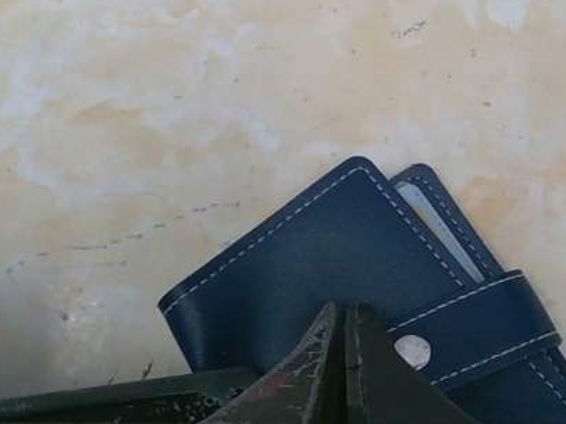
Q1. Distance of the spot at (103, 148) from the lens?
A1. Approx. 188 mm

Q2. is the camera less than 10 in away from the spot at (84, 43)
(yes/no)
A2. Yes

